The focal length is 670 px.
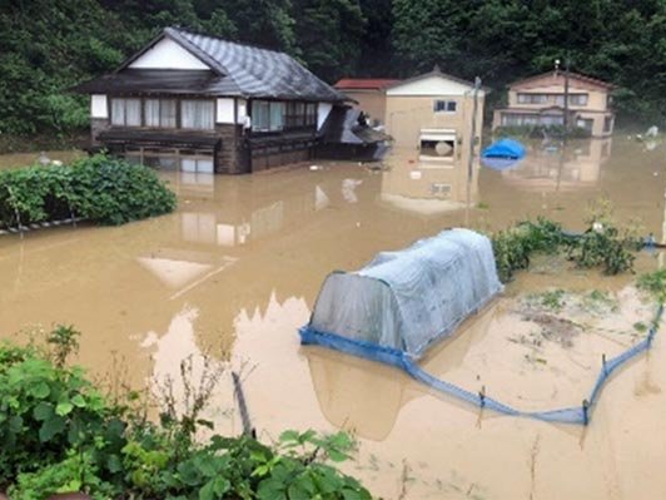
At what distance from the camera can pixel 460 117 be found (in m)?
39.1

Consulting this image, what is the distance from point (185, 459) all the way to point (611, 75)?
57.7 m

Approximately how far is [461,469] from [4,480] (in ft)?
12.8

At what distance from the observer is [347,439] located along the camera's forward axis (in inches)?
145

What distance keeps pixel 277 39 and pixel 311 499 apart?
45916mm

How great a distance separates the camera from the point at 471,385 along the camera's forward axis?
7.93 meters

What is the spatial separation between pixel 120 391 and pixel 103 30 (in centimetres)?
3634

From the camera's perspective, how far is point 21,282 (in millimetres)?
11152

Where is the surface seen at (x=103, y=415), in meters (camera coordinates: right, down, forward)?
(-1.44, 1.03, 4.15)

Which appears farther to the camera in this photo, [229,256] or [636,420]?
[229,256]

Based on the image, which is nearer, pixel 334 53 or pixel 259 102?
pixel 259 102

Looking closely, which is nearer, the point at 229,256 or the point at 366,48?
the point at 229,256

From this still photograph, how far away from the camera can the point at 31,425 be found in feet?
12.9

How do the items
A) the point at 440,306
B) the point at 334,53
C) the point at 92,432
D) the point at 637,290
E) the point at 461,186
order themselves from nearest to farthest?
the point at 92,432
the point at 440,306
the point at 637,290
the point at 461,186
the point at 334,53

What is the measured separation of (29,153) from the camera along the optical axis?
29.4 metres

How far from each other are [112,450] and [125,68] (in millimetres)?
25040

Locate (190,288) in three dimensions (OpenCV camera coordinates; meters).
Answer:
(-2.41, 0.66, 11.25)

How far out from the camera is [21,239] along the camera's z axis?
542 inches

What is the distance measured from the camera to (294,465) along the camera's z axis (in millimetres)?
3539

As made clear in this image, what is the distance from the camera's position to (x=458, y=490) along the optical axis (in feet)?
18.8

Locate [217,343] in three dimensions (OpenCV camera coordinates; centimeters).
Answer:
(-154, 125, 886)

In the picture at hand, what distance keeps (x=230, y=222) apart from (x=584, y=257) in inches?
336

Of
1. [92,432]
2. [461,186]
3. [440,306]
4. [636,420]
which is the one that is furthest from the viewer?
[461,186]
